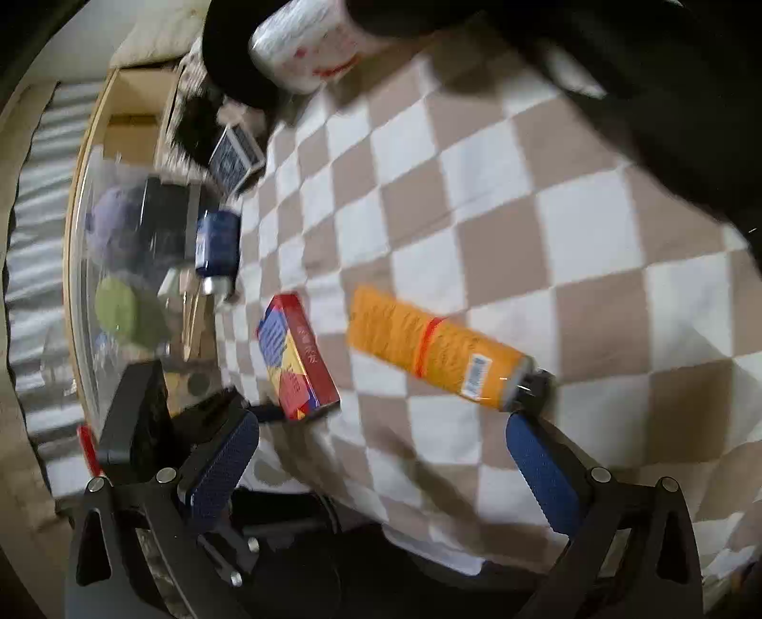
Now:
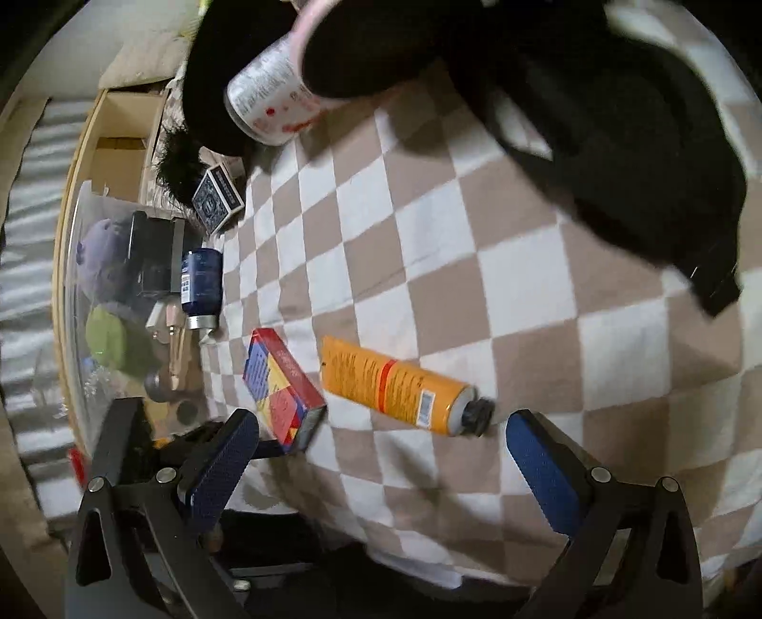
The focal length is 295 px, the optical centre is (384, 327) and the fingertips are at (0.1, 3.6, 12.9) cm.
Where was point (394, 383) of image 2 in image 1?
[439, 345]
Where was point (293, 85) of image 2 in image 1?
[327, 24]
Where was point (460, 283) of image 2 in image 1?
[516, 226]
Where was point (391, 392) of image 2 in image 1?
[433, 355]
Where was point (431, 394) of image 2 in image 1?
[485, 361]
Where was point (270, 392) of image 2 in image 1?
[284, 367]
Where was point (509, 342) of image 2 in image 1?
[573, 291]
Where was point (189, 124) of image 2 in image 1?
[208, 80]
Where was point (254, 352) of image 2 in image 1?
[271, 319]
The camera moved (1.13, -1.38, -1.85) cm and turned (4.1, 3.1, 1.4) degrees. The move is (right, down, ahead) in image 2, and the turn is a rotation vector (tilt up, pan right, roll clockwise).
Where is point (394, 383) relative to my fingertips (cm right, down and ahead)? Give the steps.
Match in image 1: (439, 345)
Lens distortion: small
Without the rotation = (439, 345) rotated by (-4.1, -3.1, -1.4) degrees = (424, 365)
Parallax in x = 424 − 394 = 30 px
Pixels from centre = 424 − 384 = 40 px
Depth = (focal length × move right − pixels from centre × move ahead) ÷ parallax = (295 × 1.13 − 40 × (-1.85)) ÷ 30 = (333.35 − (-74)) ÷ 30 = 407.35 ÷ 30 = 13.6 cm
Right of the camera = (x − centre x) × depth ÷ focal length = (394 − 384) × 13.6 ÷ 295 = 0.5 cm
Down from the camera = (y − centre y) × depth ÷ focal length = (383 − 327) × 13.6 ÷ 295 = 2.6 cm
Offset = (right, down, depth) − fingertips = (0.5, 2.6, 13.6) − (0.1, 3.6, 12.9) = (0.4, -1.0, 0.7) cm
Between the fingers? maybe
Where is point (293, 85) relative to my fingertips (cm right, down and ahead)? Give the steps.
Match in image 1: (327, 24)
Lens distortion: too large to triangulate
Depth by eye ≈ 12.1 cm
Right of the camera ≈ -5.3 cm
Down from the camera ≈ -13.9 cm
Offset = (right, down, depth) − fingertips = (-5.3, -13.9, 12.1) − (0.1, 3.6, 12.9) = (-5.4, -17.5, -0.8) cm
Between the fingers? no
